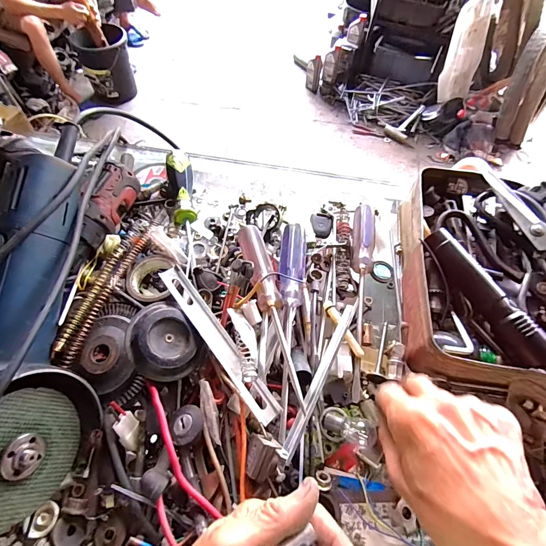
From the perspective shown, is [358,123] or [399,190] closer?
[399,190]

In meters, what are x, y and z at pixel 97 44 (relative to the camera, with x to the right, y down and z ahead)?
(-1.020, -1.326, 1.906)

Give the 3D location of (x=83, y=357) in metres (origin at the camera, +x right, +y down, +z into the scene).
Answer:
(-0.172, 0.077, 0.303)

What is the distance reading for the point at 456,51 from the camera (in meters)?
1.862

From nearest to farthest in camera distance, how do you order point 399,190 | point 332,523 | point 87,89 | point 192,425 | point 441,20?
point 332,523, point 192,425, point 399,190, point 441,20, point 87,89

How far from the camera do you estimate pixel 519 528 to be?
6.95 inches

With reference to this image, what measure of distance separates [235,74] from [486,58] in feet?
5.431

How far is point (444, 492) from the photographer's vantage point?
19.2cm

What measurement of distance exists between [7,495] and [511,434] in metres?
0.330

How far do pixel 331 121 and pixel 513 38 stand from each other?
104.6cm

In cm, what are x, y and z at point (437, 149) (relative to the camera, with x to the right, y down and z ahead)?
(97.9, -74.2, 203.4)

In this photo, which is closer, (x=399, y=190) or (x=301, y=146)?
(x=399, y=190)

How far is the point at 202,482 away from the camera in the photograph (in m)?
0.270

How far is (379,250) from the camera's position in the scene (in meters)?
0.416

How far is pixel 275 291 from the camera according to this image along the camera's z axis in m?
0.321

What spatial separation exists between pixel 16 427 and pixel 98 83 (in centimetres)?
246.4

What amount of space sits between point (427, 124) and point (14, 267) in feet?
7.817

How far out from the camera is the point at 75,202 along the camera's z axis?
1.014 ft

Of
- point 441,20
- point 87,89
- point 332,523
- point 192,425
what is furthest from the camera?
point 87,89

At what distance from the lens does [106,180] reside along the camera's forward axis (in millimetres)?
367

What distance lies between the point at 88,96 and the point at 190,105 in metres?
0.699

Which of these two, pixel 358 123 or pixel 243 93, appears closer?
pixel 358 123

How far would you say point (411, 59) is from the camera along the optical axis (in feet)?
7.143
